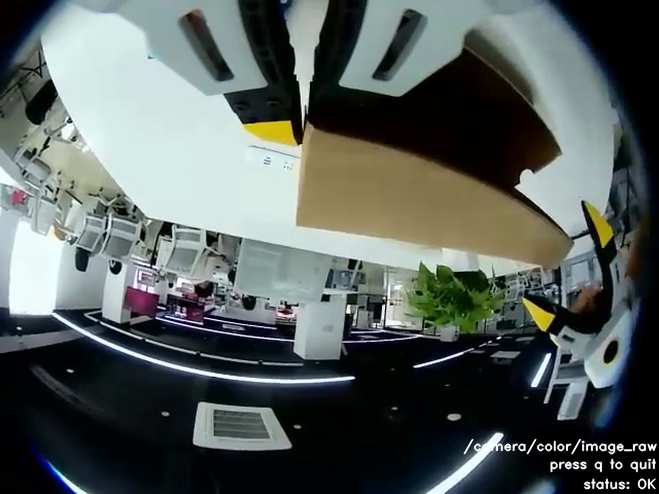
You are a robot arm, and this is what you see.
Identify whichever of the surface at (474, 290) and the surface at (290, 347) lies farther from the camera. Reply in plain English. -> The surface at (290, 347) is the more distant one.
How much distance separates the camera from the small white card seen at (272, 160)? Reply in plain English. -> Looks like 0.39 m.
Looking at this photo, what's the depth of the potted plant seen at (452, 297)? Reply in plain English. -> Approximately 0.56 m.
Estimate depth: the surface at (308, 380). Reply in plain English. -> 3.59 m.
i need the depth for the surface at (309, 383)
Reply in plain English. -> Approximately 3.57 m.
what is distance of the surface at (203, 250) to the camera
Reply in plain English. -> The camera is 2.06 m from the surface at (203, 250).
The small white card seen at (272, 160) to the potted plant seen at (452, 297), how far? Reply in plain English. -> It's about 0.63 m.
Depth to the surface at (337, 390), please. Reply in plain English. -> The surface at (337, 390) sits about 3.35 m away.
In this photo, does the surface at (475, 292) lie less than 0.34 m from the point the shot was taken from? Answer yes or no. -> No.
